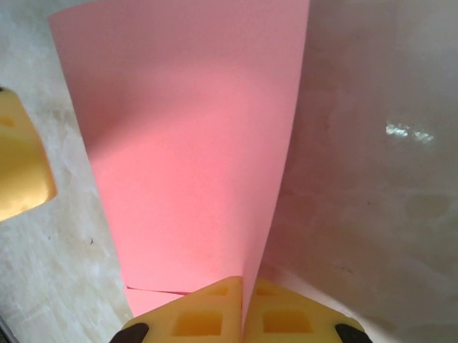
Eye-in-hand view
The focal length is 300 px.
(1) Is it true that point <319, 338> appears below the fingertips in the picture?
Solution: yes
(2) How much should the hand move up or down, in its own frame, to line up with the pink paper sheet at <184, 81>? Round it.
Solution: 0.06 meters up
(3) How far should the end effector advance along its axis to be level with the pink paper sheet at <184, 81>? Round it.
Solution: 0.05 meters
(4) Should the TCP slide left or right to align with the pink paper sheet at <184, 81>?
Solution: left
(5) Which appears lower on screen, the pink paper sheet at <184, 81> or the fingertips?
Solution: the fingertips
